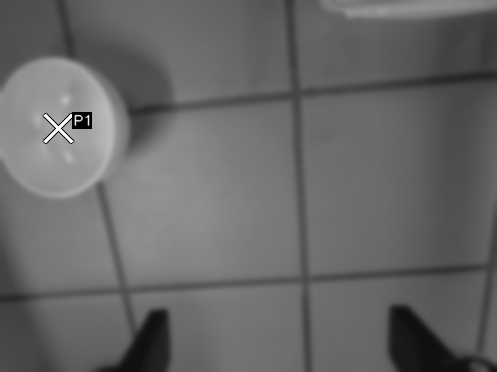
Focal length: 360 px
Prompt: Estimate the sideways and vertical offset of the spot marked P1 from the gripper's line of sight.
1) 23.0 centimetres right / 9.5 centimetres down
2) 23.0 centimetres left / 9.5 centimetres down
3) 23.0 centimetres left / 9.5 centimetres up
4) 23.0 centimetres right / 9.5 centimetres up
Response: 3

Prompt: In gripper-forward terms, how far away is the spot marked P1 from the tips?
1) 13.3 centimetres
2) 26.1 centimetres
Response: 2

